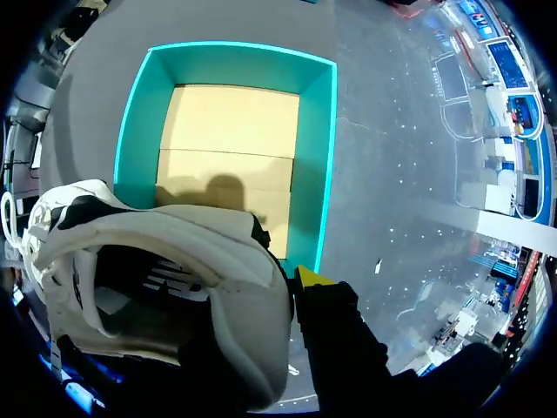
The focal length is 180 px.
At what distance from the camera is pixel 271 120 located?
0.342 meters

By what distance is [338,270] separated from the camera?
0.427m

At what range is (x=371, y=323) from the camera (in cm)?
49.3

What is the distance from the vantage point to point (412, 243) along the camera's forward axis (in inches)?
19.01

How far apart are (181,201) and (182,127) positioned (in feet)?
0.481

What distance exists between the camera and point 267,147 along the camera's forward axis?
0.347m

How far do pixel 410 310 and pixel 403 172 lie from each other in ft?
2.001

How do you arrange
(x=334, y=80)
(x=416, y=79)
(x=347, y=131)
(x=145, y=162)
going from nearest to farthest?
(x=334, y=80) < (x=145, y=162) < (x=347, y=131) < (x=416, y=79)

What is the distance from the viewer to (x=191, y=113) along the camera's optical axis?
305 mm

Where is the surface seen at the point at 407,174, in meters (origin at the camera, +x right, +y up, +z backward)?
(0.362, 0.076, -0.443)

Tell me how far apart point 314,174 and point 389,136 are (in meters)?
0.308

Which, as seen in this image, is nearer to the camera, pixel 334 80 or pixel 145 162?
pixel 334 80

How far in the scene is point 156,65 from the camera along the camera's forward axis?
18.5 centimetres

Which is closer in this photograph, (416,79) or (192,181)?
(192,181)

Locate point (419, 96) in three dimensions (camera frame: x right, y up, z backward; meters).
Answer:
(0.477, 0.363, -0.430)

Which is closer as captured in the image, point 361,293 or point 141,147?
point 141,147

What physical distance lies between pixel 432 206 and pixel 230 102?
0.692m

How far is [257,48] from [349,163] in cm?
30.6

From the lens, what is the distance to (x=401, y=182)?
1.442 ft

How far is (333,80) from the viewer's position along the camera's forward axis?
0.740 ft

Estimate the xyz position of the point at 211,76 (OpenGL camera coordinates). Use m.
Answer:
(-0.134, 0.236, -0.273)

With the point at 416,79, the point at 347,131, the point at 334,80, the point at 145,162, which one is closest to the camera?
the point at 334,80

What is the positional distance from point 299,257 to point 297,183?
0.133 m
